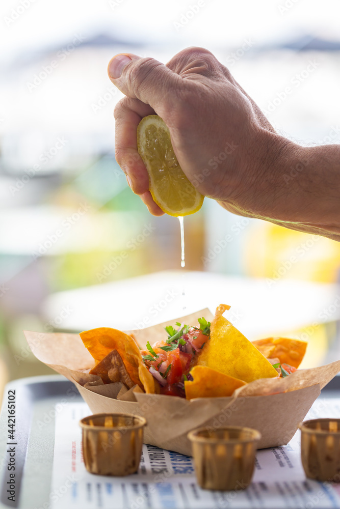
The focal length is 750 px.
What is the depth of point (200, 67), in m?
0.56
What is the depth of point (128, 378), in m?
0.52
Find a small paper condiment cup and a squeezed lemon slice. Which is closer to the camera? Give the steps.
Small paper condiment cup: pixel (224, 456), depth ≈ 42.3 cm
Squeezed lemon slice: pixel (165, 170), depth ≈ 58.5 cm
Comparison: 42.3 < 58.5
Closer: small paper condiment cup
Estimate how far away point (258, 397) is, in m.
0.47
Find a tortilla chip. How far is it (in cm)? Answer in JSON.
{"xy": [233, 351], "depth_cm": 52.1}
